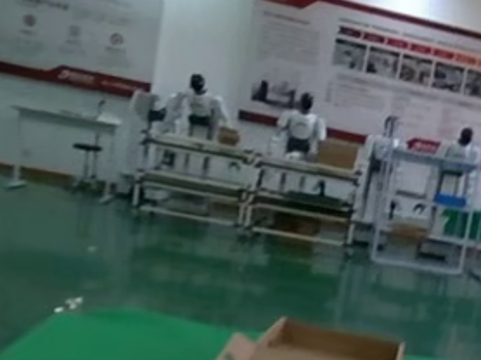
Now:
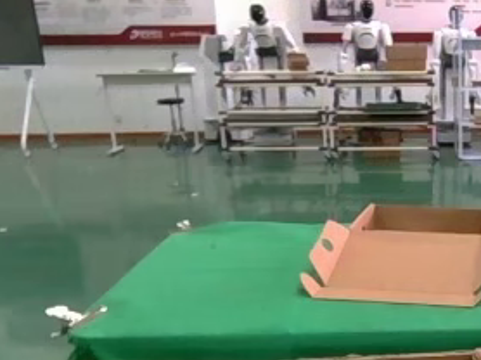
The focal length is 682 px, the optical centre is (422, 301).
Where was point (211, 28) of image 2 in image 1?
[147, 86]
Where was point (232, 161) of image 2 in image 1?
[140, 219]
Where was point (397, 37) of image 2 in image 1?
[331, 133]
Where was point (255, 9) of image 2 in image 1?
[195, 78]
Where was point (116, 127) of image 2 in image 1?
[22, 161]
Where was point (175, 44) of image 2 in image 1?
[105, 92]
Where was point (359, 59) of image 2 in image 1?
[289, 146]
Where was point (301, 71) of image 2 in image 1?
[230, 147]
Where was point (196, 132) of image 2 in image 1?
[108, 182]
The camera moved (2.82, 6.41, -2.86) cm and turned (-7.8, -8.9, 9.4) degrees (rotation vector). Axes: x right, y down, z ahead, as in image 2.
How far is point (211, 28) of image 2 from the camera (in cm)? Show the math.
In image 1: (147, 86)
Lens distortion: small
Corrected for the turn = (147, 86) rotated by (7.8, 8.9, -9.4) degrees = (215, 34)
Disparity in y = 34 - 28 = 6 px, too small to triangulate
Depth ≈ 606.4 cm
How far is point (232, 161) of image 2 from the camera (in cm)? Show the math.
In image 1: (140, 219)
Lens distortion: small
Corrected for the turn = (140, 219) rotated by (7.8, 8.9, -9.4) degrees = (236, 168)
Disparity in y = 168 - 161 = 7 px, too small to triangulate
Depth ≈ 572.7 cm
